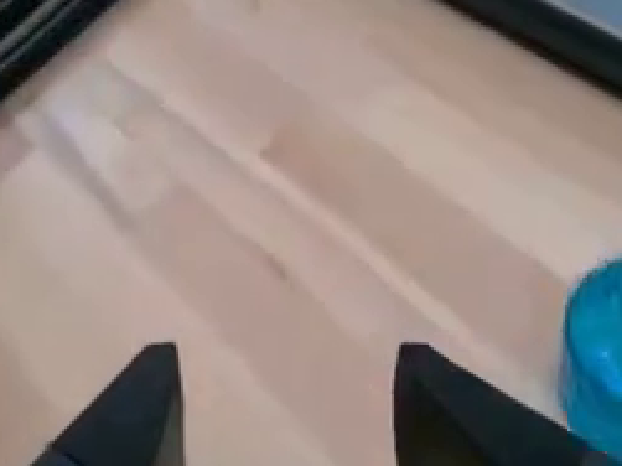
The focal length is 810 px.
camera depth of point [221, 229]: 18.7 inches
point [553, 115] camera range: 18.2 inches
point [387, 63] camera range: 20.0 inches
point-to-point distance point [553, 115]–point [387, 63]: 4.1 inches
point [442, 335] range from camera: 16.3 inches
point [516, 353] compared to point [140, 261], nearer: point [516, 353]
lens-to-point [28, 308] distance: 18.8 inches
